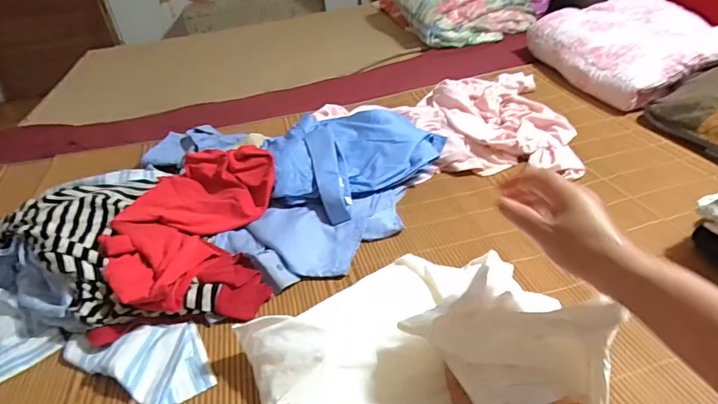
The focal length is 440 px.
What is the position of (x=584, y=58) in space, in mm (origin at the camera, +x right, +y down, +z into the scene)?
(558, -355, 1094)

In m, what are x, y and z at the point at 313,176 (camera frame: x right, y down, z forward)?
(-0.078, -0.044, 0.762)

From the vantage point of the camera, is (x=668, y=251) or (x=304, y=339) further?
(x=668, y=251)

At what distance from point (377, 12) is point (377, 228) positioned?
149.2 centimetres

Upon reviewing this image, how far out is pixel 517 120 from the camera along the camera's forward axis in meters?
0.943

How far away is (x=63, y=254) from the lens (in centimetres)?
60.1

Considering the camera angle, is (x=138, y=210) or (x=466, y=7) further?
(x=466, y=7)

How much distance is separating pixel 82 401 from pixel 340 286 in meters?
0.343

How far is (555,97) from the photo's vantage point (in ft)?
3.620

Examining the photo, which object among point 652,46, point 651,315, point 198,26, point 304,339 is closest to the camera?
point 651,315

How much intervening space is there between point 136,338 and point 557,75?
3.809 ft

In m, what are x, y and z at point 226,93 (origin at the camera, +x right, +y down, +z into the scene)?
(-0.424, -0.346, 1.414)

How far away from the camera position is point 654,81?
97.7cm

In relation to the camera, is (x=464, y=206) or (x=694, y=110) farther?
(x=694, y=110)

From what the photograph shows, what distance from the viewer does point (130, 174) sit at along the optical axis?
84.2 centimetres

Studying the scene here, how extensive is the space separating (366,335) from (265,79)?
3.725ft

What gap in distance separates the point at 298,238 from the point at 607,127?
74.5 cm

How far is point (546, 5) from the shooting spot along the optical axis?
161.7 centimetres

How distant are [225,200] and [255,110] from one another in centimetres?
56.5

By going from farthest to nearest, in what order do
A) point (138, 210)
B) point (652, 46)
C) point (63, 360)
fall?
1. point (652, 46)
2. point (138, 210)
3. point (63, 360)

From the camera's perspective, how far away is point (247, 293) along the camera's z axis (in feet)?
2.013

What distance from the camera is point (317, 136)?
0.809 metres

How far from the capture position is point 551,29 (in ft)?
4.024
